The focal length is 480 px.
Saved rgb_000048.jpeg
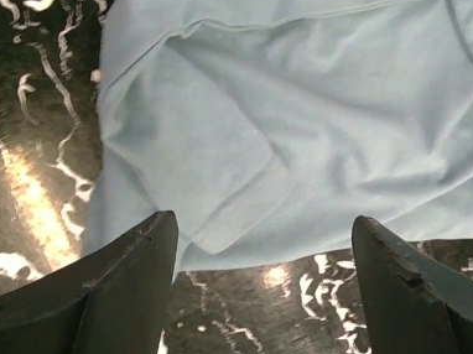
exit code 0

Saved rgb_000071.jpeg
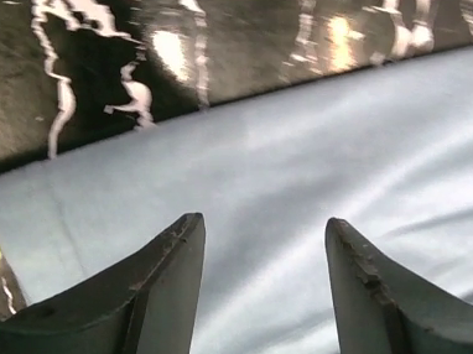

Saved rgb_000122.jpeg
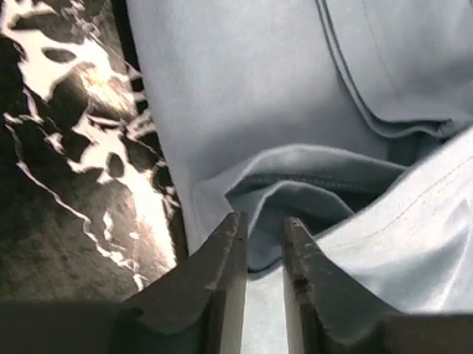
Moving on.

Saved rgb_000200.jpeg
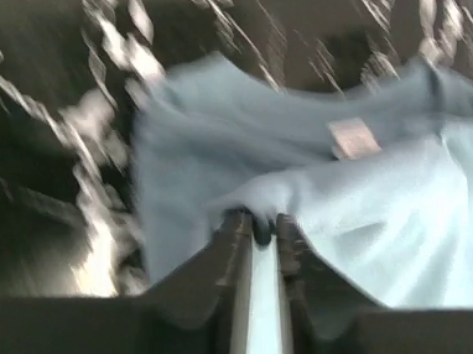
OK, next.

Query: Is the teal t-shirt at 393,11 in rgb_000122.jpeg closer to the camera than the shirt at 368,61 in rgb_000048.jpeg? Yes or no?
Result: yes
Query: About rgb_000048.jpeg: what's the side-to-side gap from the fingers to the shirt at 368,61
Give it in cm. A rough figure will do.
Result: right by 6 centimeters
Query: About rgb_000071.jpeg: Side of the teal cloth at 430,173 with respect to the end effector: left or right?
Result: right
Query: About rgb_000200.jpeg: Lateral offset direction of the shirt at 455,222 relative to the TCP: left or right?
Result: right
